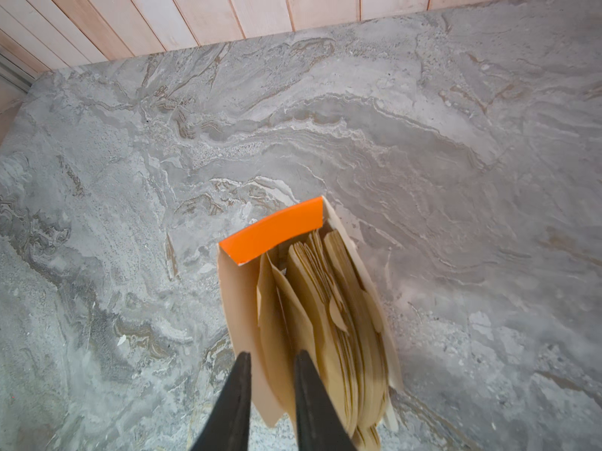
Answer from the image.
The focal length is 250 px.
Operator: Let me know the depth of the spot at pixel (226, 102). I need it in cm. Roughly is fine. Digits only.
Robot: 30
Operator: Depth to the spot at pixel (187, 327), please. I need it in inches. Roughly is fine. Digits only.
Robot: 9
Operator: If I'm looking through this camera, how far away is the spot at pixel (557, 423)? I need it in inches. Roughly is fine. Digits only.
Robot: 6
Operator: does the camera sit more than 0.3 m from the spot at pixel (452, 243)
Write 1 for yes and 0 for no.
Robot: 0
